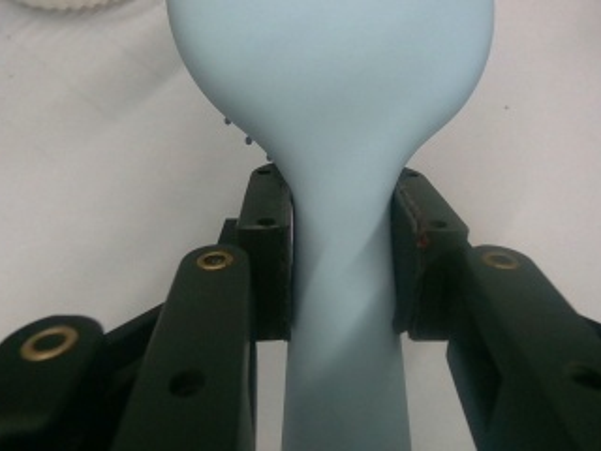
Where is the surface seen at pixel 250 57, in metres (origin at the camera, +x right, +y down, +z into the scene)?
(-0.009, -0.031, 0.074)

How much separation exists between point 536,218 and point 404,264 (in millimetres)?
127

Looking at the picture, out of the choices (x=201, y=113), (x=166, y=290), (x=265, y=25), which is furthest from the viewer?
(x=201, y=113)

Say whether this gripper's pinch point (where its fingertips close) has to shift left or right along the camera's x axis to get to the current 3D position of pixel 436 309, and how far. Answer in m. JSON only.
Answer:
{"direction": "right", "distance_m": 0.018}

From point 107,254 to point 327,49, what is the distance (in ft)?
0.430

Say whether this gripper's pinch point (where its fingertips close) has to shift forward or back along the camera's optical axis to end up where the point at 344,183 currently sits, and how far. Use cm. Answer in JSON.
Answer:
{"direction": "back", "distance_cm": 2.3}

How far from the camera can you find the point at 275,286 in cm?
8.3

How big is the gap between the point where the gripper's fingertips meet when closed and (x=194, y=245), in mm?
80

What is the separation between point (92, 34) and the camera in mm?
199

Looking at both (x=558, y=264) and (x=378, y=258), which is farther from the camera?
(x=558, y=264)

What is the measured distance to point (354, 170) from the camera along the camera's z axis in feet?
0.273

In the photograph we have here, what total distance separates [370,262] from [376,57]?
4.2 centimetres

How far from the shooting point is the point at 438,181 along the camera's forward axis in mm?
183

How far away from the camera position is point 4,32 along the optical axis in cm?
19.8

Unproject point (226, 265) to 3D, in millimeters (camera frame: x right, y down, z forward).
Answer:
(-14, 7, 76)

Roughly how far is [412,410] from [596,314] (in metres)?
0.090

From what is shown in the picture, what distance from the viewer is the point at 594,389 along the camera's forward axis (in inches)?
1.88

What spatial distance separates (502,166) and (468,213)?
0.031 m

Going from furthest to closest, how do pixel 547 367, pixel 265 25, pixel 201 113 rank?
pixel 201 113, pixel 265 25, pixel 547 367

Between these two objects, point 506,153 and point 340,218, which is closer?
point 340,218

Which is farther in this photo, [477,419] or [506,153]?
[506,153]

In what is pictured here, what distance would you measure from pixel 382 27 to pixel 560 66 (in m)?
0.186

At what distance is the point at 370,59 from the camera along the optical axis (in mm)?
75

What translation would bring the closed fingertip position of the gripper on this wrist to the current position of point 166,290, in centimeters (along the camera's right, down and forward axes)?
(-6.1, 3.0, 5.5)

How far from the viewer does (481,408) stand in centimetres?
6.6

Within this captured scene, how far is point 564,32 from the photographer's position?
21.6cm

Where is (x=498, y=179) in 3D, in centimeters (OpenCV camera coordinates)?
(9.1, -2.1, 18.4)
